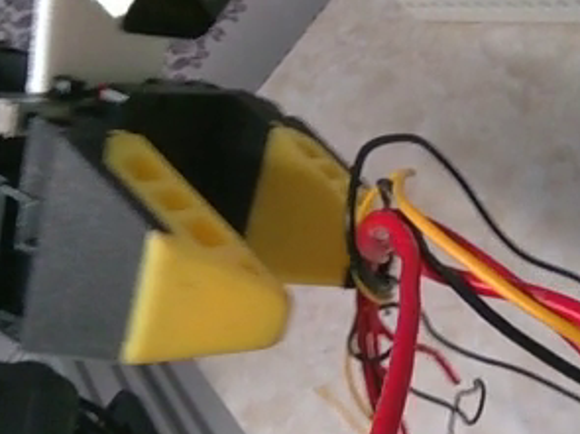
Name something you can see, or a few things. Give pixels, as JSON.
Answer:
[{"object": "red cable", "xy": [396, 419]}]

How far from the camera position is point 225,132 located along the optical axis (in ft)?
0.890

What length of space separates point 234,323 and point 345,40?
0.545 m

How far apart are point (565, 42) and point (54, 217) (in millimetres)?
407

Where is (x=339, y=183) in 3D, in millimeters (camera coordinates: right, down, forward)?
(17, -11, 261)

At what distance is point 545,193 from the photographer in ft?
1.463

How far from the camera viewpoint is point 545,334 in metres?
0.395

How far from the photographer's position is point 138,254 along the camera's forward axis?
0.593 feet

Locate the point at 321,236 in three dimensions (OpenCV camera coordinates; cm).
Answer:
(1.1, 0.7, 25.9)

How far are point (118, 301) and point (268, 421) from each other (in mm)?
339

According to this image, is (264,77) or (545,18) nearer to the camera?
(545,18)

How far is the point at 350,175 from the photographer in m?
0.270

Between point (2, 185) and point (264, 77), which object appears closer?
point (2, 185)

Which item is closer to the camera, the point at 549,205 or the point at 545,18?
the point at 549,205

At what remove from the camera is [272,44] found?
0.817 metres

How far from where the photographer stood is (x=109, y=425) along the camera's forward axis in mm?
531

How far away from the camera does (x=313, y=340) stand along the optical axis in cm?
51.6
